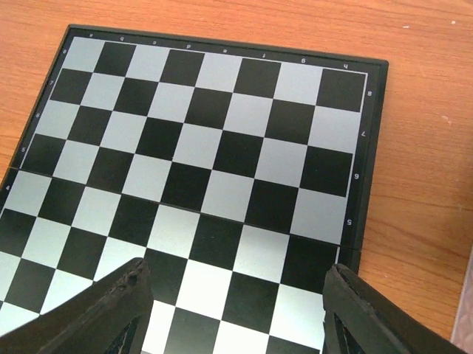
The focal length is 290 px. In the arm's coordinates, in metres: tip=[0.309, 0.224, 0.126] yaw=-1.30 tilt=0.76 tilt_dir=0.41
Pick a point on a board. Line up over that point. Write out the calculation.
Board: at (211, 158)
Going straight down, the gripper lands at: (261, 264)
Gap right in the picture ≈ -0.035 m
Gap up in the picture ≈ 0.075 m
Picture right, in the arm's axes = (cos(yaw), sin(yaw)) = (cos(-1.30), sin(-1.30)) = (0.267, -0.964)
Picture up, in the arm's axes = (-sin(yaw), cos(yaw)) = (0.964, 0.267)
Move = gap right * picture right + gap up * picture up = -0.035 * (0.267, -0.964) + 0.075 * (0.964, 0.267) = (0.063, 0.054) m
Goal = tip + move = (0.309, 0.224) + (0.063, 0.054) = (0.372, 0.278) m
Distance to move = sqrt(0.063^2 + 0.054^2) = 0.083 m
Lined up before moving (within 0.02 m)? 0.083 >= 0.02, so no
